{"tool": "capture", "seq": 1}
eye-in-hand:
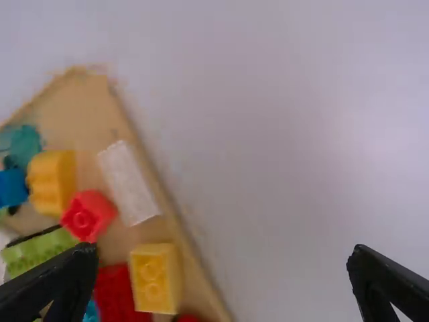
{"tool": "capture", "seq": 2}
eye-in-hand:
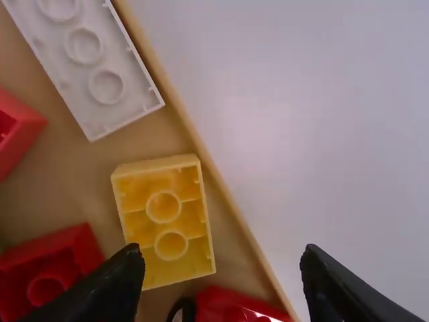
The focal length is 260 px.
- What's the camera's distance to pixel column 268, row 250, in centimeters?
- 13.9 centimetres
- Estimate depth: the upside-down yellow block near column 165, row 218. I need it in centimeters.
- 10.3 centimetres
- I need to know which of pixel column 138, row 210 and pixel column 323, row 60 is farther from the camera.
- pixel column 323, row 60
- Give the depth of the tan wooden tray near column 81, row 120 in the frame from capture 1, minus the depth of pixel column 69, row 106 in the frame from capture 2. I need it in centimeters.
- 12.9 centimetres
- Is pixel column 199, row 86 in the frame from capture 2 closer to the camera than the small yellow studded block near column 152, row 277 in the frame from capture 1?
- yes
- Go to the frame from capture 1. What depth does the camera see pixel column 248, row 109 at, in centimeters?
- 18.5 centimetres
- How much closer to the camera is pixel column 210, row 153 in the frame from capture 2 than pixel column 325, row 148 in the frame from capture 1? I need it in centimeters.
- 4.9 centimetres
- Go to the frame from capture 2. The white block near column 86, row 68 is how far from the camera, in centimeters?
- 9.6 centimetres
